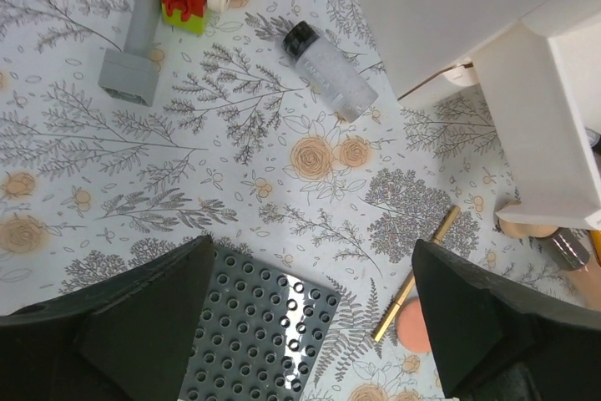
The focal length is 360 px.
Query: How far forward must the end effector still travel before its fingertips come level with the matte salmon-pink round disc? Use m. Leave out the unit.
Result: 0.043
Query: How far from the camera would you say the grey studded baseplate is? Use m. Leave out the unit.
Result: 0.309
Query: Is the grey studded baseplate on the left or right of the gripper as seen in the photo?
Result: left
Query: Left/right offset of the matte salmon-pink round disc with respect to the end effector? Use m. Leave out the unit. Positive means left.
Result: -0.094
